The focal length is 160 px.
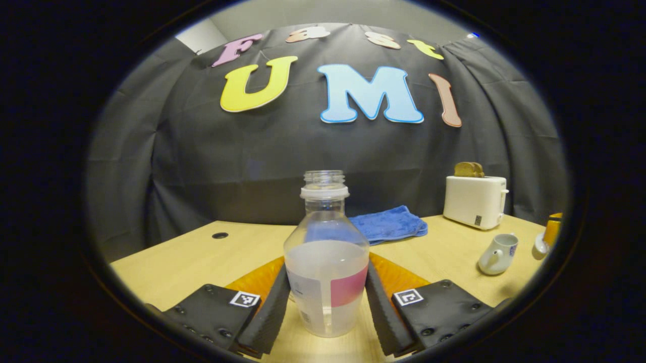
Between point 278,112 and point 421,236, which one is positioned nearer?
point 421,236

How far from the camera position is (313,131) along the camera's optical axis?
0.499m

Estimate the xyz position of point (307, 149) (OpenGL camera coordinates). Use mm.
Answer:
(-53, 125, -506)

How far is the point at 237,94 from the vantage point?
49.4 cm

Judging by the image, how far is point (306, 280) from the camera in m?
0.087

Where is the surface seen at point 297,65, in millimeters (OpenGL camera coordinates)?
(-109, 550, -482)

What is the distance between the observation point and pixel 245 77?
49.1 cm

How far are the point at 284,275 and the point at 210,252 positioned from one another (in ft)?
1.198

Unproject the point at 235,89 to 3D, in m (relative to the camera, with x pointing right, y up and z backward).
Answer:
(-0.369, 0.451, -0.493)

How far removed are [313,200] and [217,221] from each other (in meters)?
0.699

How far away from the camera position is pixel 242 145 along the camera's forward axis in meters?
0.514

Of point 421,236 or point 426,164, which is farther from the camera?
point 426,164

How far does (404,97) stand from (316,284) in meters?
0.663

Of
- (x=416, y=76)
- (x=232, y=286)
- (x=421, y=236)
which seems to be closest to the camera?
(x=232, y=286)

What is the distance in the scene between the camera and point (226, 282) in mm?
204

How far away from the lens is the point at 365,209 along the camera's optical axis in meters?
0.519

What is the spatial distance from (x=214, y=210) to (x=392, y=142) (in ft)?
2.461

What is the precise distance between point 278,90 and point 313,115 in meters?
0.191

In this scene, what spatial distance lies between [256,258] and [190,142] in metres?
0.624

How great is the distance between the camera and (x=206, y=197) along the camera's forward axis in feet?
1.802

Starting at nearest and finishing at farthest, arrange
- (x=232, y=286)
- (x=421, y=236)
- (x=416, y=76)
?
(x=232, y=286) < (x=421, y=236) < (x=416, y=76)

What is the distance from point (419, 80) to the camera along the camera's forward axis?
1.528 feet
